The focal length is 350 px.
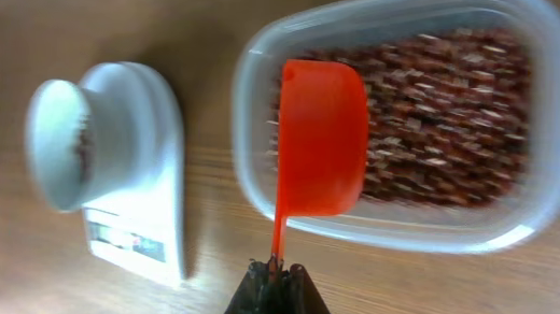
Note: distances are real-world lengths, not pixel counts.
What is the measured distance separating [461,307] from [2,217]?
0.740 m

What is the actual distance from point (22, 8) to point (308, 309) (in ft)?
2.278

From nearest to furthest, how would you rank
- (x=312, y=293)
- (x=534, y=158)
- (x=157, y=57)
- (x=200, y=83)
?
(x=312, y=293) → (x=534, y=158) → (x=200, y=83) → (x=157, y=57)

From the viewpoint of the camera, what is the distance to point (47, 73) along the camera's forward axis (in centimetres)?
51.0

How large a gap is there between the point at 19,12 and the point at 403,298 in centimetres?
68.0

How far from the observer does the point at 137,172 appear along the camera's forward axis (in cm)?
32.9

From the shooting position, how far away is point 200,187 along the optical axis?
0.340 m

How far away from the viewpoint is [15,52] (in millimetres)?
573

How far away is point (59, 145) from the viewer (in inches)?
14.26

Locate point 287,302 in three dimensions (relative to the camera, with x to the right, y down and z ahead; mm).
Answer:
(2, 32, 77)

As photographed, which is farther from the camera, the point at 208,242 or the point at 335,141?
the point at 208,242

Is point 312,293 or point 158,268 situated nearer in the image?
point 312,293

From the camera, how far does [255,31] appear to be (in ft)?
0.970

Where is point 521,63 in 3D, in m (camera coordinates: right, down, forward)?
(0.108, -0.042, 0.153)

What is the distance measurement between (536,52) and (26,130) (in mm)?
663

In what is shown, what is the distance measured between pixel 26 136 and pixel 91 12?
256 mm

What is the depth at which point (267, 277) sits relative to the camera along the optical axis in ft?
0.272

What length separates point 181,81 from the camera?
35.0 centimetres

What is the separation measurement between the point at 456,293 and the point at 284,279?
18.1 centimetres

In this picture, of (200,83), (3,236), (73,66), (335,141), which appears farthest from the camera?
(3,236)

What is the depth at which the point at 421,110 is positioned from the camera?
0.185m

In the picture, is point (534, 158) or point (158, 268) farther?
point (158, 268)

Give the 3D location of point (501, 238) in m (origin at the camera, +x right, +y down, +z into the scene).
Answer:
(0.091, 0.033, 0.142)
